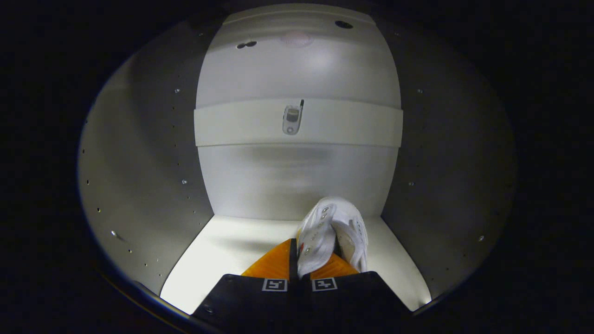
Q1. Pixel (299, 176): less than 400 mm from camera? Return a boolean.
A1. true

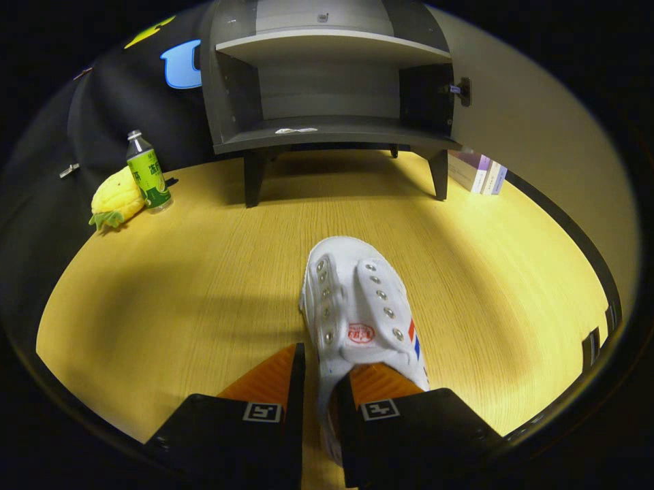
Q2. The yellow wooden tabletop at (183, 307): less than 150 mm from camera? Return a boolean.
A2. false

